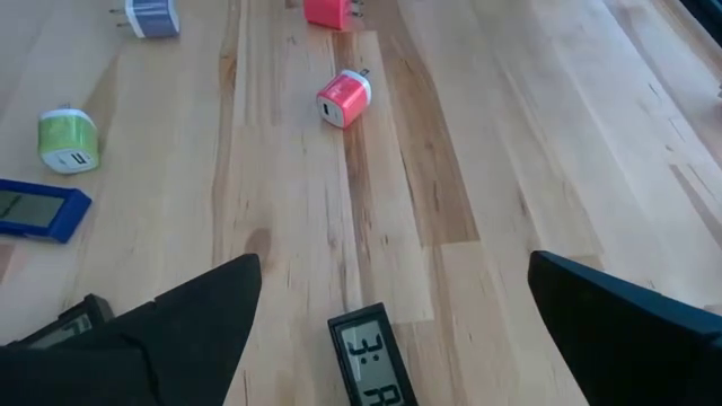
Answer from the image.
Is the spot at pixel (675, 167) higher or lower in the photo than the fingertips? Higher.
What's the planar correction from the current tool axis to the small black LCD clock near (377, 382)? Left by 0.006 m and down by 0.108 m.
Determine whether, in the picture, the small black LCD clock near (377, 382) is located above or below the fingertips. Below.
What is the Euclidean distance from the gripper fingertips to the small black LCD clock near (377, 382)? 0.122 m.
